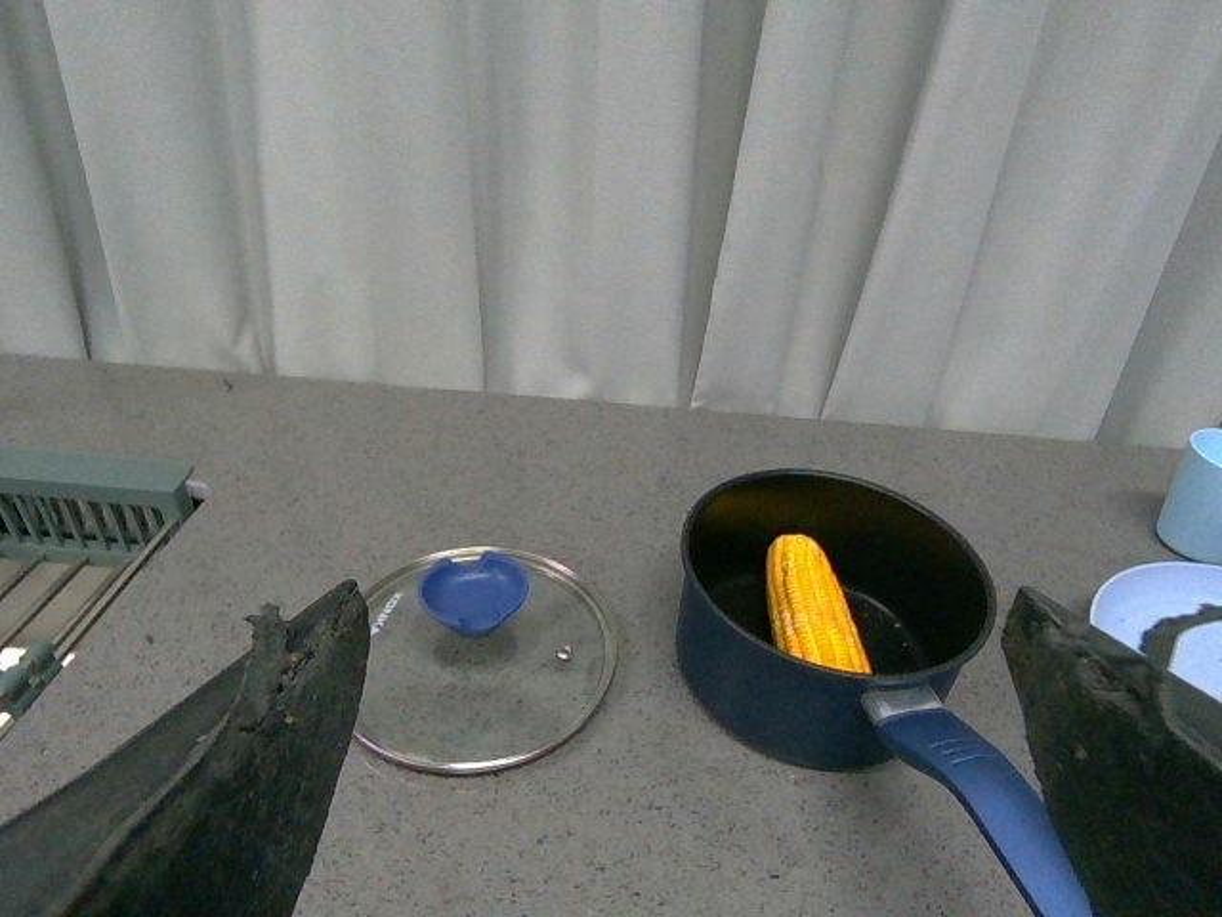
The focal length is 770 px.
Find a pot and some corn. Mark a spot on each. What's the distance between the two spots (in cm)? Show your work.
Pot: pixel (919, 587), depth: about 47.3 cm
Corn: pixel (808, 610), depth: about 42.6 cm
Difference across the image: about 8.2 cm
Depth difference = 47.3 - 42.6 = 4.7 cm
Straight-line distance = sqrt(difference across the image^2 + depth difference^2) = sqrt(8.2^2 + 4.7^2) = 9.5 cm
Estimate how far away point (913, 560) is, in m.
0.474
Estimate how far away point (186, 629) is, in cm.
46.7
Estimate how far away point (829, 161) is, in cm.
60.5
